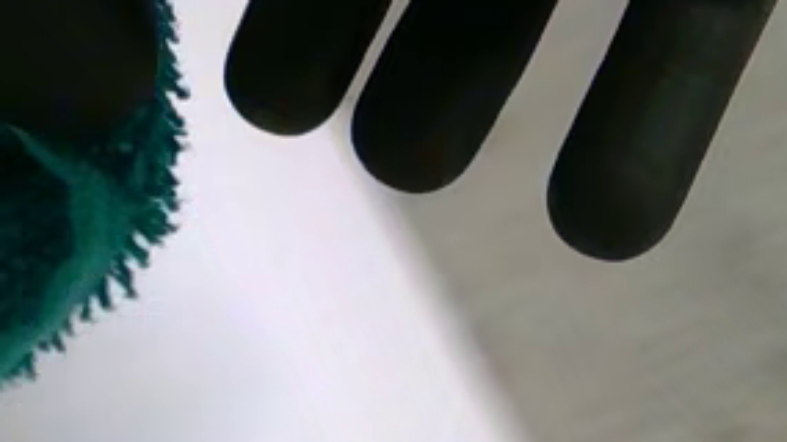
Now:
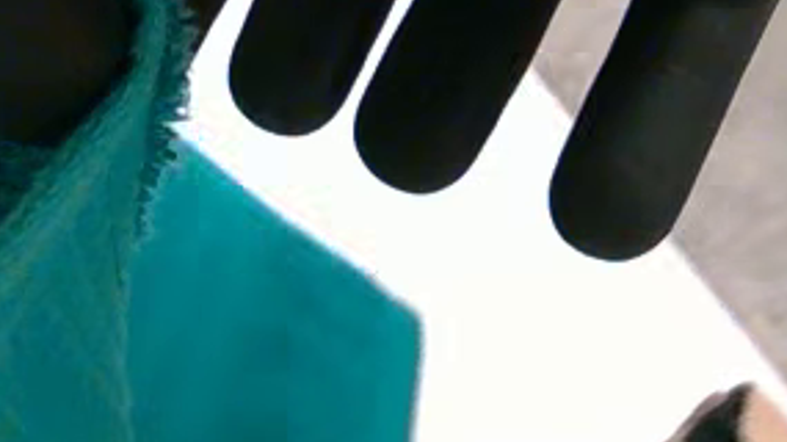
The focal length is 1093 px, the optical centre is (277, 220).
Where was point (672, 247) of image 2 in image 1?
out of view
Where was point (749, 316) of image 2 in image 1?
out of view
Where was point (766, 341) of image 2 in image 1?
out of view
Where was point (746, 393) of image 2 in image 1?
out of view
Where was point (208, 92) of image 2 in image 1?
[114, 372]
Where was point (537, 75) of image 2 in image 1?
[461, 333]
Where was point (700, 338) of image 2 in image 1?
out of view
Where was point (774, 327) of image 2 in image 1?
out of view
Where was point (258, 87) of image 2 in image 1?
on the gripper
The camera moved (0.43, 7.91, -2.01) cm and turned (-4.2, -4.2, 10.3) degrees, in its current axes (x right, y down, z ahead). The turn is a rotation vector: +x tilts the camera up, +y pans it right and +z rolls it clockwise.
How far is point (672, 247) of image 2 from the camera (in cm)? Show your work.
Match in image 1: out of view, so can't triangulate
Depth by eye ≈ 61.9 cm
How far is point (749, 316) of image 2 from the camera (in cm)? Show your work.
Match in image 1: out of view, so can't triangulate
Depth by eye ≈ 61.2 cm
